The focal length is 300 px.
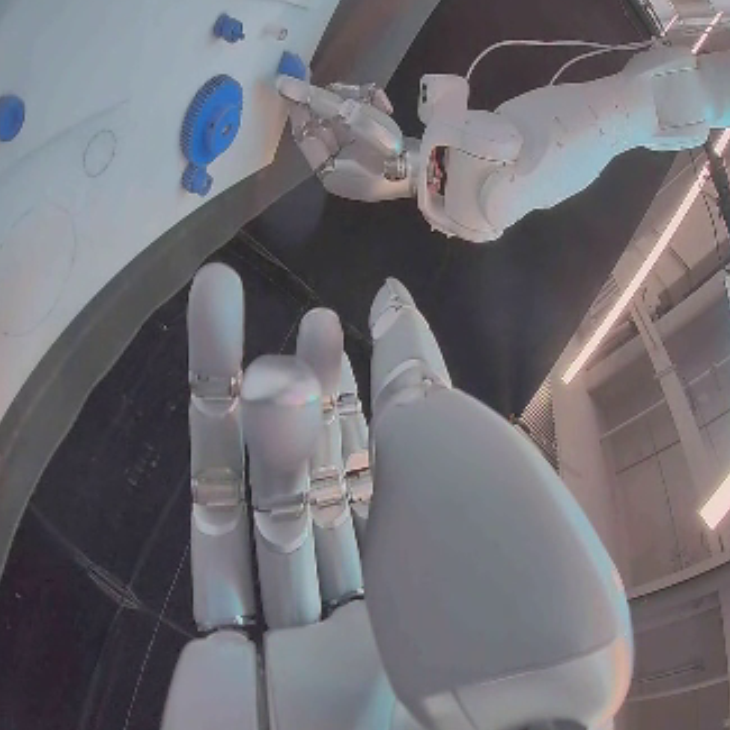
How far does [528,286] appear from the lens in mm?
1099

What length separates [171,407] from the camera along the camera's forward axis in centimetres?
72.9

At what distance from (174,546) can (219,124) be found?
0.73 m

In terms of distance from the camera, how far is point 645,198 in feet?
3.01

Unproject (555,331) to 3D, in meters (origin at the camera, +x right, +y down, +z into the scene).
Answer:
(0.843, -0.142, 1.173)

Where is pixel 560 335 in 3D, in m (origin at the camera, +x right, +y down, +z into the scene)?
(0.875, -0.128, 1.181)

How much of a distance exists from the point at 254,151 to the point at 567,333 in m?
1.34

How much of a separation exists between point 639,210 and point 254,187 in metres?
1.51

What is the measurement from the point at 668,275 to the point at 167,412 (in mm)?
3906

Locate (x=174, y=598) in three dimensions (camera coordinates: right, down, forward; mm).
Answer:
(-477, 417, 564)

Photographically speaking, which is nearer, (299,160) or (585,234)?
(299,160)

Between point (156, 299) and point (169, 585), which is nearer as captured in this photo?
point (156, 299)

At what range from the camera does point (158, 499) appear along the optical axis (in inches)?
24.80

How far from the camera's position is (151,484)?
63.2 cm

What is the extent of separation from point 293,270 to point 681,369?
9.996 ft

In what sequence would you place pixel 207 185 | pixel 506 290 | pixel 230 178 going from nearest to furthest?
pixel 207 185, pixel 230 178, pixel 506 290

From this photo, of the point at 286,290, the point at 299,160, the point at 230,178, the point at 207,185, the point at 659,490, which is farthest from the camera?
the point at 659,490

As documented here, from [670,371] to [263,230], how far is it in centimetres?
265.5

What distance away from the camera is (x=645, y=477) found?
1.80 metres

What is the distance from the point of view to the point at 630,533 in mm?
1720

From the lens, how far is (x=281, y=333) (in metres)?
0.85

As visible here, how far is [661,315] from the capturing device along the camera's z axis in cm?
205.8

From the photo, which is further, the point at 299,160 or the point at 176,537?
the point at 176,537
